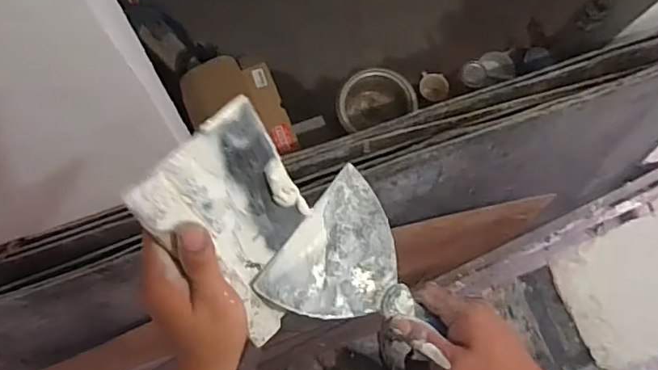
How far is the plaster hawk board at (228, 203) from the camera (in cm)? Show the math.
Edges: (137, 183), (276, 333)
True size ~ 16.4 cm
Size in the image = sqrt((276 - 137)**2 + (333 - 183)**2) = 205 px
Focal length ~ 530 px
Distance from the camera = focal length * true size / size in the image = 530 * 16.4 / 205 = 42.4 cm
